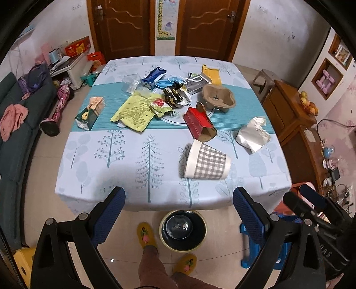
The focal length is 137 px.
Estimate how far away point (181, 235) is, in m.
0.76
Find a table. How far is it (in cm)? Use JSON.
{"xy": [124, 155], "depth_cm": 30.1}
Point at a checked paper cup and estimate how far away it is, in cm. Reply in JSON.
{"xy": [205, 161], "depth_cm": 25.5}
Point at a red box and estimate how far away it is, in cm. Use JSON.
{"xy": [199, 124], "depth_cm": 29.8}
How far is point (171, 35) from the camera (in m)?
1.36
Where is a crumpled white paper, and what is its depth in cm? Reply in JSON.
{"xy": [253, 134], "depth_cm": 29.4}
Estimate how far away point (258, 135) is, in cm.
28.8
